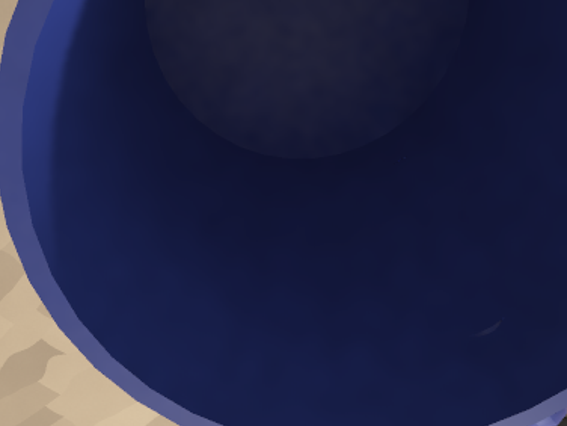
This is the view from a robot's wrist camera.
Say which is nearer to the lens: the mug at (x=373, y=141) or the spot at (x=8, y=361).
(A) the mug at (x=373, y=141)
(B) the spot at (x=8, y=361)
A
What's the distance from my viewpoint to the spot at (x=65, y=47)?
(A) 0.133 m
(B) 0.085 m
B
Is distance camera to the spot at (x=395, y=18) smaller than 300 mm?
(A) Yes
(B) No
A
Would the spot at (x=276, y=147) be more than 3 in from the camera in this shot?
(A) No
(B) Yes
B
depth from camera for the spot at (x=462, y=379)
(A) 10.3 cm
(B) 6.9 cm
A
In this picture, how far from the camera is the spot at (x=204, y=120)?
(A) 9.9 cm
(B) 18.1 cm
B
